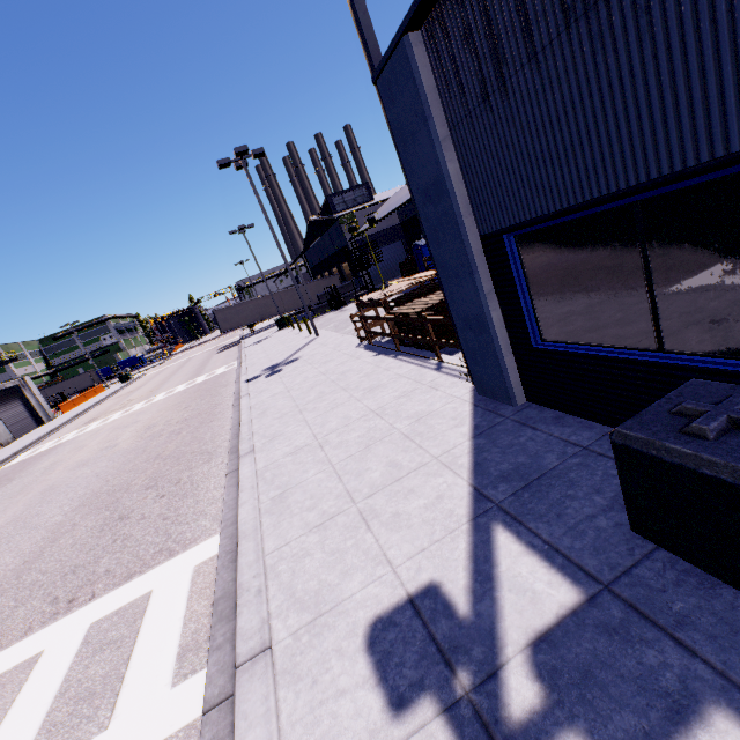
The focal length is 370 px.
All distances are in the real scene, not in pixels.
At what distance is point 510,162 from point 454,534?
3.94 meters

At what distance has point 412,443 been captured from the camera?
225 inches

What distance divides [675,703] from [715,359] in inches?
98.5

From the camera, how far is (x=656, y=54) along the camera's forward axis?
99.1 inches

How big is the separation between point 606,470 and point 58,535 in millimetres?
10892

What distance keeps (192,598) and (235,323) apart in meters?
41.2

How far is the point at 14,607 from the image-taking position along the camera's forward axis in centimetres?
616

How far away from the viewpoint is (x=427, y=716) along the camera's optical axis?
238cm

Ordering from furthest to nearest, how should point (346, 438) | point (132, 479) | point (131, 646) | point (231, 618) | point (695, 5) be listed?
point (132, 479) → point (346, 438) → point (131, 646) → point (231, 618) → point (695, 5)

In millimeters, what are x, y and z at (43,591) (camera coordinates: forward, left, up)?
(6297, 5559, -3768)

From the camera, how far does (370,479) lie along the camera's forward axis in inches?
205

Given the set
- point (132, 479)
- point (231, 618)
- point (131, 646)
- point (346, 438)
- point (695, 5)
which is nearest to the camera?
point (695, 5)

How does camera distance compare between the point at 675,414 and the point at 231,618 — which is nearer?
the point at 675,414

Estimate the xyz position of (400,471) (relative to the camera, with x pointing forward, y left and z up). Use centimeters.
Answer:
(512, -42, -140)

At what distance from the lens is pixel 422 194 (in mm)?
5328

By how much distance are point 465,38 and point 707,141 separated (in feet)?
8.65

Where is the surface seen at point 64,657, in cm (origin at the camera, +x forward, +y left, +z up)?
(458, 378, -356)

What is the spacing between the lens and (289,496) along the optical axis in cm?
561

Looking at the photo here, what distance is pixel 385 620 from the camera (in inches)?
123

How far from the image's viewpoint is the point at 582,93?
3.04 meters

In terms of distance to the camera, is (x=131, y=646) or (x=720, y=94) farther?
(x=131, y=646)

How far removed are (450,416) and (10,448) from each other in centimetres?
3543

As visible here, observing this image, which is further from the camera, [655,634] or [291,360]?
[291,360]
